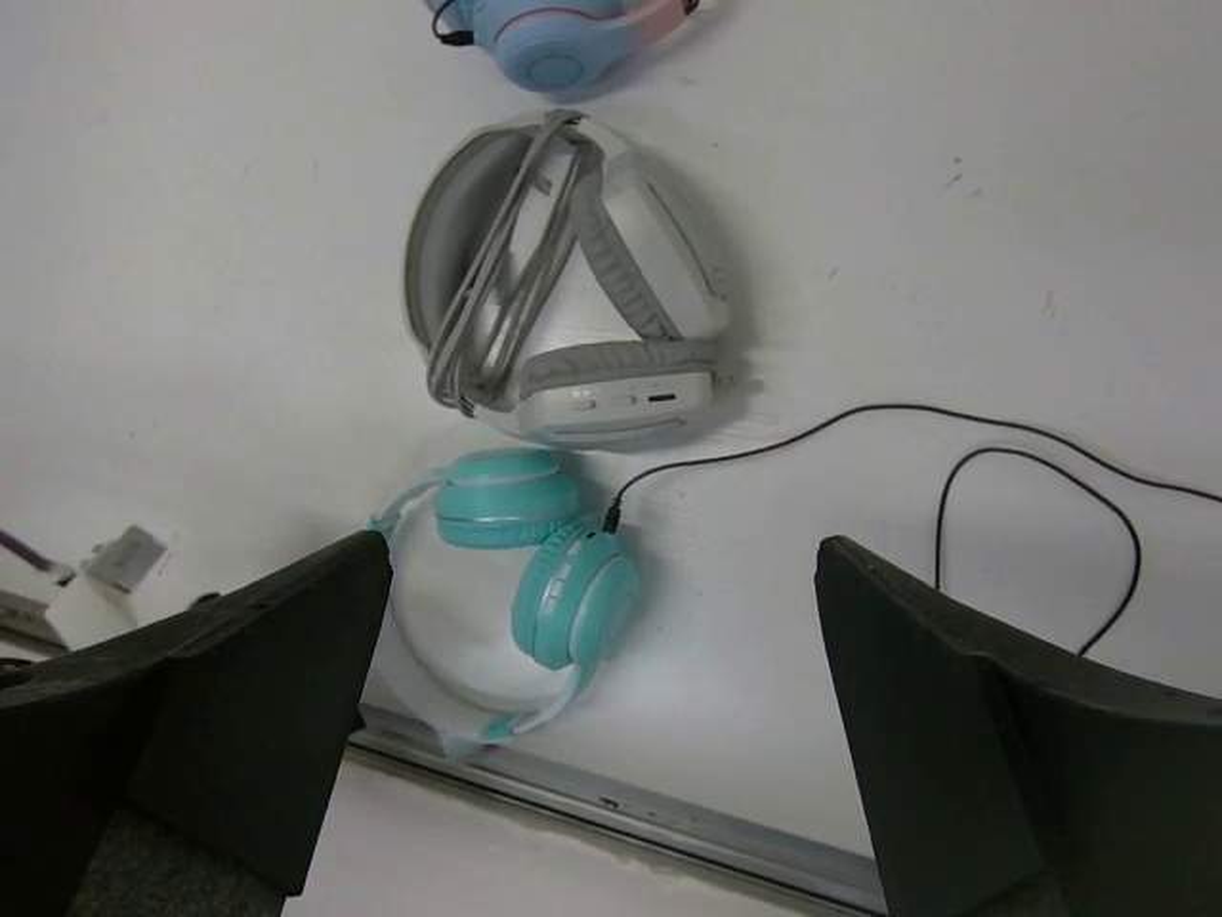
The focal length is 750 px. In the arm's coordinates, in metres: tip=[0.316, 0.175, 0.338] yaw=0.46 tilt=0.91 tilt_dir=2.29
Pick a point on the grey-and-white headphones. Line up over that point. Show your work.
Grey-and-white headphones: pixel (587, 396)
Spot straight below the gripper: (787, 483)
Gap right in the image ≈ -0.091 m
Gap up in the image ≈ 0.048 m
Image right, in the arm's axes = (cos(yaw), sin(yaw)) = (cos(0.46), sin(0.46)) = (0.896, 0.444)
Image up, in the arm's axes = (-sin(yaw), cos(yaw)) = (-0.444, 0.896)
Move = gap right * image right + gap up * image up = -0.091 * (0.896, 0.444) + 0.048 * (-0.444, 0.896) = (-0.103, 0.003) m
Target = tip + move = (0.316, 0.175) + (-0.103, 0.003) = (0.213, 0.178) m
Length of the move = sqrt((-0.103)^2 + 0.003^2) = 0.103 m
Already lined up (within 0.02 m)? 0.103 >= 0.02, so no
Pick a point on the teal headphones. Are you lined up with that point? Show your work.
Teal headphones: pixel (506, 497)
Spot straight below the gripper: (787, 483)
Gap right in the image ≈ -0.150 m
Gap up in the image ≈ -0.007 m
Image right, in the arm's axes = (cos(yaw), sin(yaw)) = (cos(0.46), sin(0.46)) = (0.896, 0.444)
Image up, in the arm's axes = (-sin(yaw), cos(yaw)) = (-0.444, 0.896)
Move = gap right * image right + gap up * image up = -0.150 * (0.896, 0.444) + (-0.007) * (-0.444, 0.896) = (-0.131, -0.073) m
Target = tip + move = (0.316, 0.175) + (-0.131, -0.073) = (0.185, 0.102) m
Length of the move = sqrt((-0.131)^2 + (-0.073)^2) = 0.150 m
Lined up (within 0.02 m)? 0.150 >= 0.02, so no
